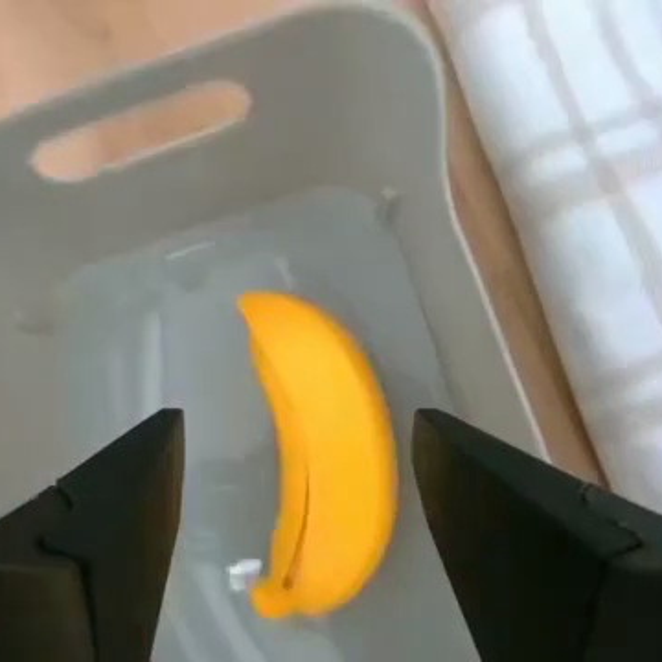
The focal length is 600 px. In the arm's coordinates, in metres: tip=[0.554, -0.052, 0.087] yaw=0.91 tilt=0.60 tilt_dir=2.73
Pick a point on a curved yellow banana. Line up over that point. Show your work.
Curved yellow banana: at (337, 442)
Going straight down, the gripper lands at: (319, 451)
Gap right in the image: about 0.005 m
Gap up in the image: about 0.003 m
Image right, in the arm's axes = (cos(yaw), sin(yaw)) = (cos(0.91), sin(0.91)) = (0.614, 0.790)
Image up, in the arm's axes = (-sin(yaw), cos(yaw)) = (-0.790, 0.614)
Move = gap right * image right + gap up * image up = 0.005 * (0.614, 0.790) + 0.003 * (-0.790, 0.614) = (0.001, 0.006) m
Goal = tip + move = (0.554, -0.052) + (0.001, 0.006) = (0.555, -0.046) m
Distance to move = sqrt(0.001^2 + 0.006^2) = 0.006 m
Lined up already (within 0.02 m)? 0.006 < 0.02, so yes
